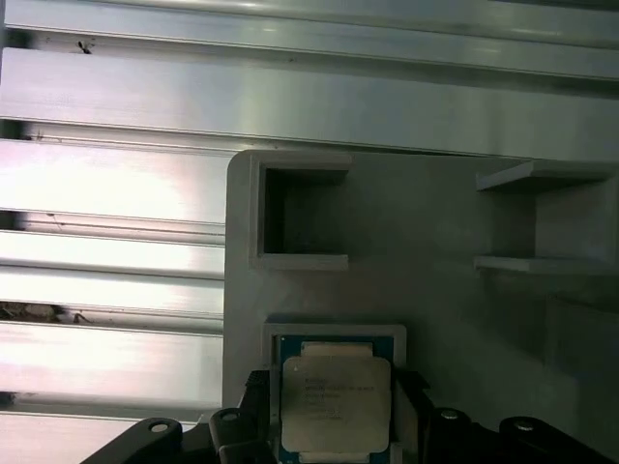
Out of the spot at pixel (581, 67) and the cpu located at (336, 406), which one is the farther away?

the spot at pixel (581, 67)

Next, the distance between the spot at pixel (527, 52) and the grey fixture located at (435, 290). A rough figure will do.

12 cm

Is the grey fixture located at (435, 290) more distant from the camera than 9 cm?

yep

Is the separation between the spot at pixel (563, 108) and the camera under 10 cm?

nope

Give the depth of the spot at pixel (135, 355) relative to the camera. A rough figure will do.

17 cm

